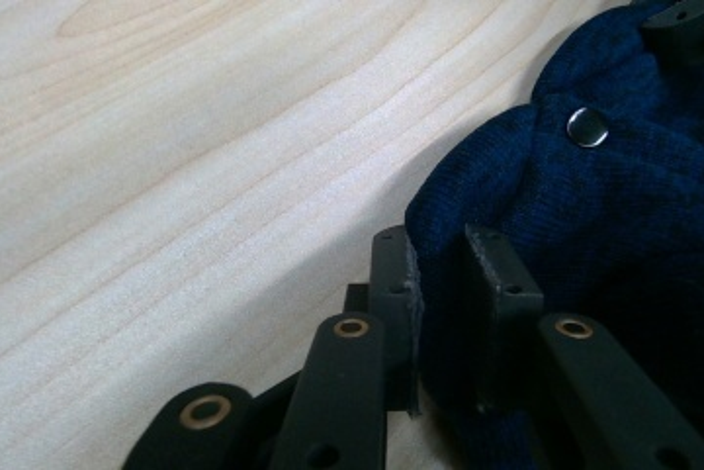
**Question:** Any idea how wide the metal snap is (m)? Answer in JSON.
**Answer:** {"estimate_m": 0.010}

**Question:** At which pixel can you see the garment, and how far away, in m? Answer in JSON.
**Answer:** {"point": [669, 226], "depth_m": 0.095}

